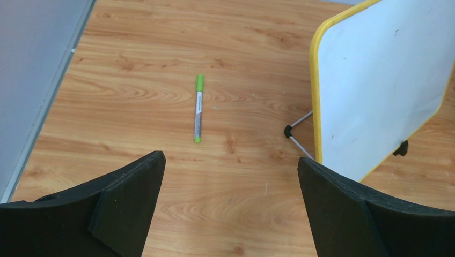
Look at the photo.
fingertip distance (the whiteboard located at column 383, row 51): 24.1 cm
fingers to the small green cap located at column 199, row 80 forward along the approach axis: 28.1 cm
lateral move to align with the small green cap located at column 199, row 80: Left 6.6 cm
